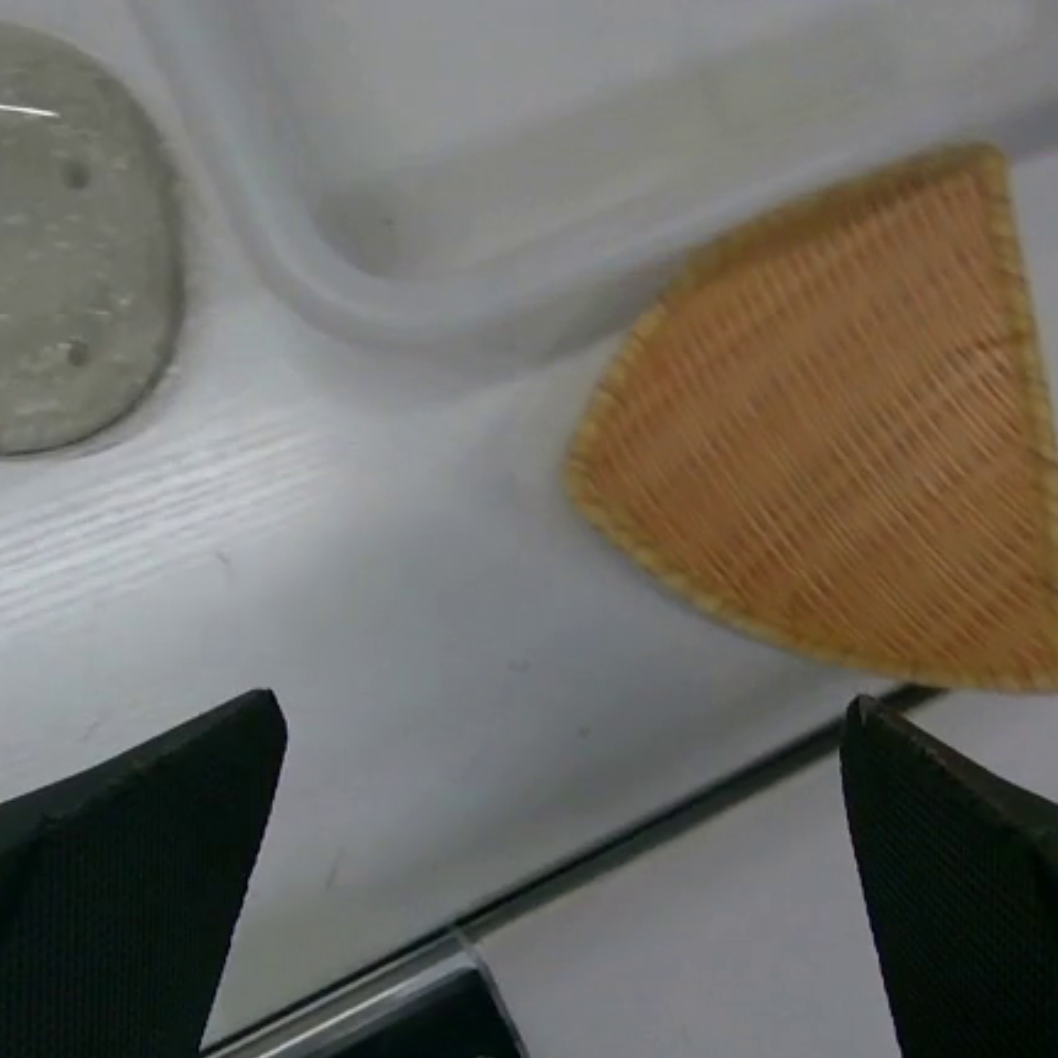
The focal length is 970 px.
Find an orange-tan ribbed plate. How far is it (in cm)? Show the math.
Pixel: (816, 443)
Edges: (778, 211), (838, 661)
Span in pixels = sqrt((838 - 778)^2 + (661 - 211)^2) = 454 px
Actual span ≈ 18.8 cm
Depth = focal length * actual span / span in pixels = 970 * 18.8 / 454 = 40.2 cm
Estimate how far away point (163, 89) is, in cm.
34.0
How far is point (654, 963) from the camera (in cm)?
42.1
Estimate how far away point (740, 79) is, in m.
0.397
